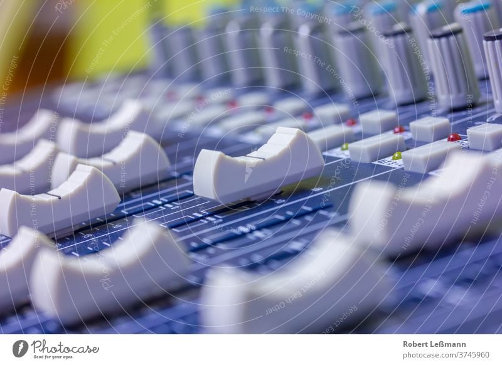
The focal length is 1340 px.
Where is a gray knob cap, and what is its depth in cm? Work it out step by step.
Position in the image: (452, 68)
Edges: (443, 26), (460, 107)
Size in the image = √((460 - 443)² + (107 - 26)²) = 83 px
True size ≈ 1.5 cm
Depth = focal length × true size / size in the image = 1340 × 1.5 / 83 = 24.2 cm
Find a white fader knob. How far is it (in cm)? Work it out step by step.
Position in the image: (257, 168)
Edges: (193, 185), (320, 152)
Size in the image = √((320 - 193)² + (185 - 152)²) = 131 px
True size ≈ 2.1 cm
Depth = focal length × true size / size in the image = 1340 × 2.1 / 131 = 21.5 cm
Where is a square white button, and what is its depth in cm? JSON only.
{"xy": [376, 147], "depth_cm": 22.2}
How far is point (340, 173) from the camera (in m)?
0.220
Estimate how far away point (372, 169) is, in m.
0.218
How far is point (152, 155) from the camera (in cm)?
24.0
